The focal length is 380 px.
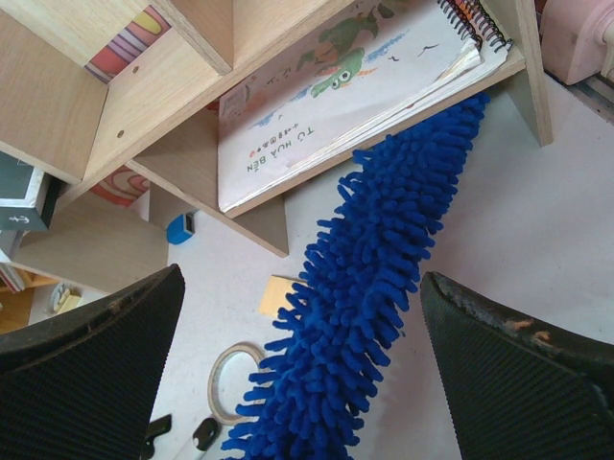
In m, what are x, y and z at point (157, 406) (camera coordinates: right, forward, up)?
(-0.207, 0.528, -0.242)

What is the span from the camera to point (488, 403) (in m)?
0.10

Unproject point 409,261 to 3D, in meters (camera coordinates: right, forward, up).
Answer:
(0.078, 0.288, -0.020)

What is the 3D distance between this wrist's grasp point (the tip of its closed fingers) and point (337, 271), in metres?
0.15

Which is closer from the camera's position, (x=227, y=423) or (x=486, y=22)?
(x=486, y=22)

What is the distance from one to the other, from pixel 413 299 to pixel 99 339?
0.34 metres

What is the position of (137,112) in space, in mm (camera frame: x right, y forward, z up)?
(-152, 341, 110)

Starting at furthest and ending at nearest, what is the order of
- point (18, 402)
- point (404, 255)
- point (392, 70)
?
point (392, 70) > point (404, 255) > point (18, 402)

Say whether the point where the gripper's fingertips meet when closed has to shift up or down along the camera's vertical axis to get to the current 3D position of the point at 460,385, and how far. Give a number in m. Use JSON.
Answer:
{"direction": "down", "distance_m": 0.028}

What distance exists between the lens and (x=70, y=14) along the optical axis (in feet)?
1.16

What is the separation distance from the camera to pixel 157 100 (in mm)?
327

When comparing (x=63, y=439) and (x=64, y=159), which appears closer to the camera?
(x=63, y=439)

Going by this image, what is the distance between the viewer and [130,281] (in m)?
0.58

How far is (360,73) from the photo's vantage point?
1.180ft

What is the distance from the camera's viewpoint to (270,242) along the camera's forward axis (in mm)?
479

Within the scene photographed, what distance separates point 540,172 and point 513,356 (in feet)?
1.15

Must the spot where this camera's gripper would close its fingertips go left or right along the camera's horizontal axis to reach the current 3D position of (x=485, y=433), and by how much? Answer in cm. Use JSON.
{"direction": "right", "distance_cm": 4.8}

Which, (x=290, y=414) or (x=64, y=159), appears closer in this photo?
(x=290, y=414)

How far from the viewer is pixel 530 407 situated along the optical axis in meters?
0.08

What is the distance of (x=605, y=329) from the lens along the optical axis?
29.4 centimetres

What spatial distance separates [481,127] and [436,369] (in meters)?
0.27

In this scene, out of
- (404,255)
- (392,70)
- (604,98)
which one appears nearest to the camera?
(404,255)

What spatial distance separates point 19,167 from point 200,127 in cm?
18.4

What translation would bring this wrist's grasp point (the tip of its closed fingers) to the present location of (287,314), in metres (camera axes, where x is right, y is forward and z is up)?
(-0.013, 0.154, -0.047)

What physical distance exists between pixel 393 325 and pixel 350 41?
286mm

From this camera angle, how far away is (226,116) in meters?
0.47

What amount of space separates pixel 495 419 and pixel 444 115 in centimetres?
29.3
